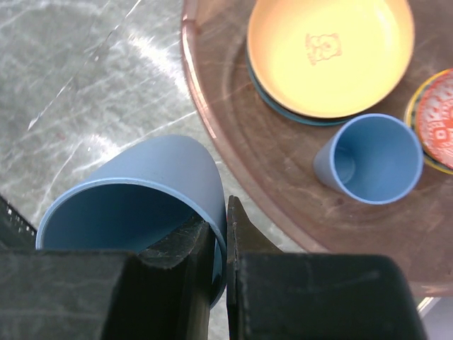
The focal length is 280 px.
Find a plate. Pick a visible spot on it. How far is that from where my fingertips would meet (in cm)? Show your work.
Where the fingertips would meet: at (221, 203), depth: about 14.9 cm
Plate: at (328, 58), depth: about 36.0 cm
Forward = object depth - fingertip depth = 36.0 - 14.9 = 21.1 cm
Right of the fingertips: about 13.1 cm
Down from the fingertips: about -16.2 cm
Distance = sqrt(forward^2 + right^2 + down^2) = sqrt(21.1^2 + 13.1^2 + (-16.2)^2) = 29.7 cm
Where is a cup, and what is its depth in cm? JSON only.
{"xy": [371, 161], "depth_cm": 33.8}
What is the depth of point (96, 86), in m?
0.417
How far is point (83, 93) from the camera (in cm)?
41.8
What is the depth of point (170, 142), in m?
0.155
